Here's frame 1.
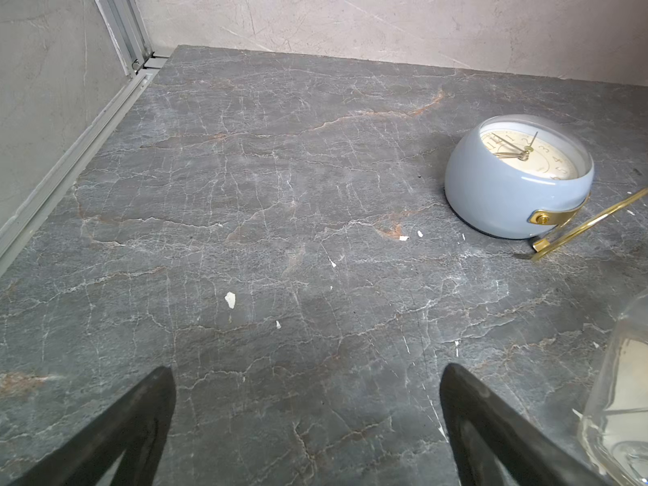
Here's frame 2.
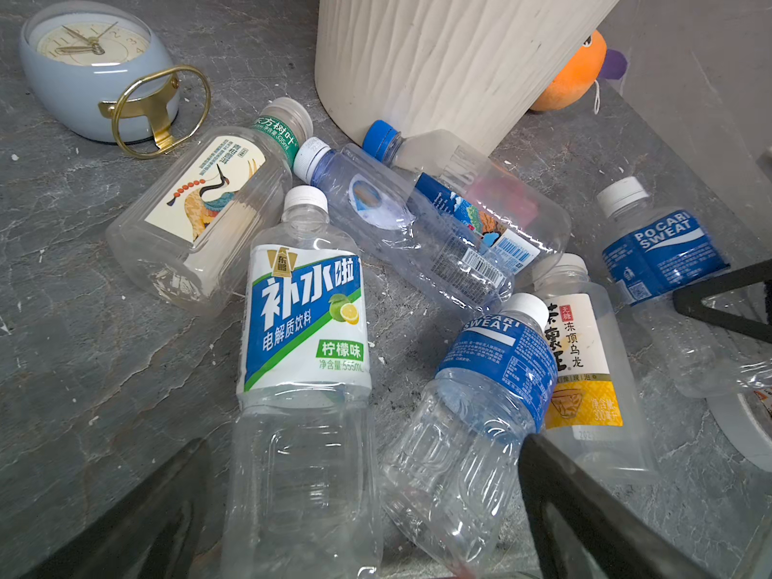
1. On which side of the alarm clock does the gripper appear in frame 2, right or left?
Right
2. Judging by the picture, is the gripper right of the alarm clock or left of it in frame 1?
Left
